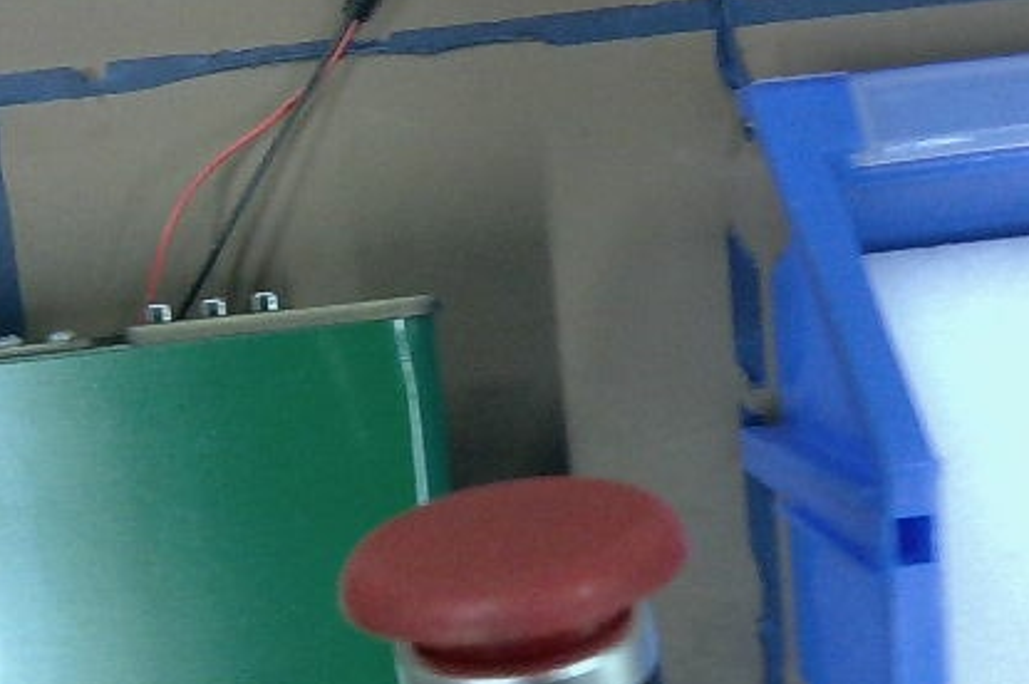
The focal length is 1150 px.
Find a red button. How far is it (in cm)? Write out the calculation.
Location: (519, 576)
Opposite edges: (342, 586), (681, 565)
Apparent size = √((681 − 342)² + (586 − 565)²) = 340 px
Actual size ≈ 4.0 cm
Depth = focal length × actual size / apparent size = 1150 × 4.0 / 340 = 13.5 cm
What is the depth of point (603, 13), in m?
0.365
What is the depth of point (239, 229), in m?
0.372
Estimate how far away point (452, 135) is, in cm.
36.9
